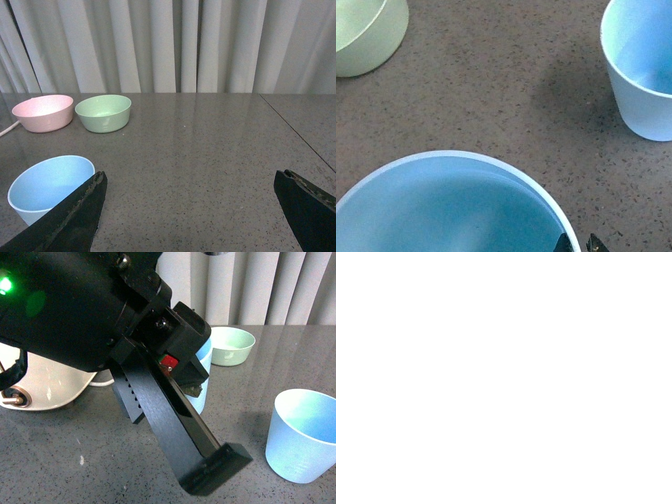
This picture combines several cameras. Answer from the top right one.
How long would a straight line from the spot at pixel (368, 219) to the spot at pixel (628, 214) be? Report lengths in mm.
about 161 millimeters
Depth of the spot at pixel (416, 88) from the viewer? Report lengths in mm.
about 306 millimeters
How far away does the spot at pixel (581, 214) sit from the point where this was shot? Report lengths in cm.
about 22.7 centimeters
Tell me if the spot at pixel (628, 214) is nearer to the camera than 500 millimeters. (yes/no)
yes
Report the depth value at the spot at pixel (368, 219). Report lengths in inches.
about 4.5 inches
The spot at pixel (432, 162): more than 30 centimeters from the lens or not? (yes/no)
no
